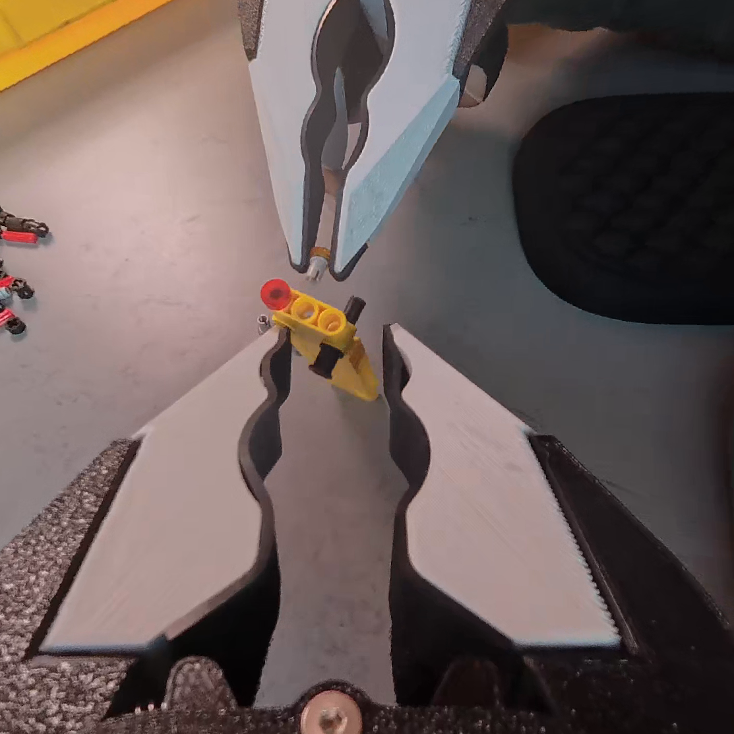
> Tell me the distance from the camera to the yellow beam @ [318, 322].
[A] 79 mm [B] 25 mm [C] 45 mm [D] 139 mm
D
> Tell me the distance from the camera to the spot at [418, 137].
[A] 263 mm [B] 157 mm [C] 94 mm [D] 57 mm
B
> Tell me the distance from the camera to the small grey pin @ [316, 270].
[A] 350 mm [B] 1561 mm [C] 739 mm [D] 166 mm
D
